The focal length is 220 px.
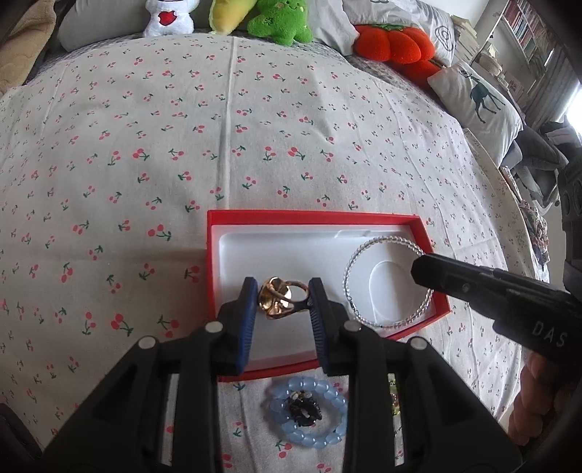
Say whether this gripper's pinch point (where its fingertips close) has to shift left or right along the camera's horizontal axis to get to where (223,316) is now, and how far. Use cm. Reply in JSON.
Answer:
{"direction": "left", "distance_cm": 2.4}

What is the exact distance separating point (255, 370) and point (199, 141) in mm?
201

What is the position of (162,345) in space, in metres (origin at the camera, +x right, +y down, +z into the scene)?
(-0.046, 0.044, 0.069)

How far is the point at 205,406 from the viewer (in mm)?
43

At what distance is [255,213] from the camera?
0.131 metres

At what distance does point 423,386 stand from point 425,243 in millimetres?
155

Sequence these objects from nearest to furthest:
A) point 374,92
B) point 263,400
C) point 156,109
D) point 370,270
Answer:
point 263,400 → point 370,270 → point 156,109 → point 374,92

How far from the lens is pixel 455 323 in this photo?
19.3cm

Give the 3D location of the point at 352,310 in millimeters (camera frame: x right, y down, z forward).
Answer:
(48, 55, 140)

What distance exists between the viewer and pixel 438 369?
4.8 centimetres

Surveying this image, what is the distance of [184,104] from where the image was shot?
22.1cm

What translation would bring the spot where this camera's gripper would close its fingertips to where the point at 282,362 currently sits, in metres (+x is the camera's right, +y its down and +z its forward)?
(0.001, 0.037, -0.024)

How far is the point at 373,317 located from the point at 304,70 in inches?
13.35

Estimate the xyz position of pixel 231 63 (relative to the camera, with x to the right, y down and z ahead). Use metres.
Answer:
(-0.071, -0.236, 0.250)

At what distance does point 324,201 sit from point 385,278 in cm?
9.5

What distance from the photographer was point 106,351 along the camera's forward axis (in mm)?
101

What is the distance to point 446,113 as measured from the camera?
16.50 inches

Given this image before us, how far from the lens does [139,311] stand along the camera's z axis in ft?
0.405

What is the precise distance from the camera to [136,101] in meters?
0.201

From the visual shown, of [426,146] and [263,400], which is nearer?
[263,400]

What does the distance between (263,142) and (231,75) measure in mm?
132

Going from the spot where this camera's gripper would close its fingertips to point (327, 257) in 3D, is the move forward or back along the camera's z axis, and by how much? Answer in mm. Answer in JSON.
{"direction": "forward", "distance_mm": 21}

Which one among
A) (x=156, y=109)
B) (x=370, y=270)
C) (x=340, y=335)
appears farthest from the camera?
(x=156, y=109)

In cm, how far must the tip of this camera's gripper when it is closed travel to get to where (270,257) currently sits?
2.0

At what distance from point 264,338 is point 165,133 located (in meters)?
0.208

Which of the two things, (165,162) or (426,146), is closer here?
(165,162)

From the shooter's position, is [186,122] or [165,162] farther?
[186,122]
